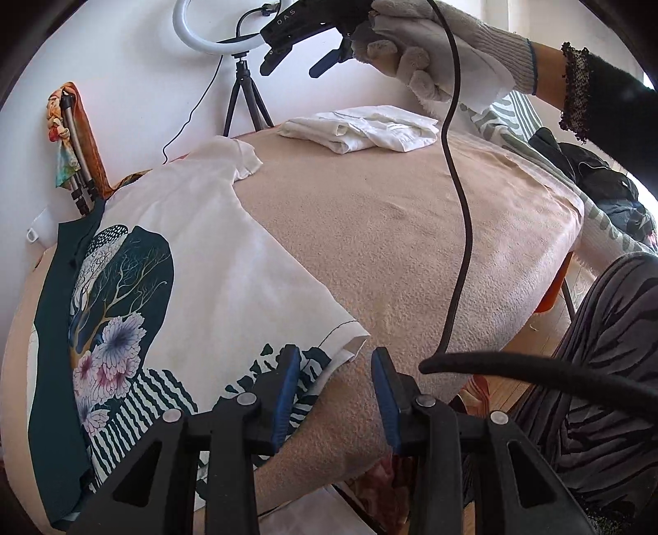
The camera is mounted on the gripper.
Kindly provide the distance between the point at (513,122) and the white T-shirt at (214,264). Around 0.897 metres
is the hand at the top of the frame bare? No, it's wearing a light-coloured glove.
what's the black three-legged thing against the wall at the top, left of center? a small tripod
Is the point at (513,122) nearer the camera than pixel (185,227), or is it the reverse? Pixel (185,227)
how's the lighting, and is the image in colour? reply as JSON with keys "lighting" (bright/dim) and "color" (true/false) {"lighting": "bright", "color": true}
Which sits further from the lens, pixel (285,99) or the white T-shirt at (214,264)? Pixel (285,99)
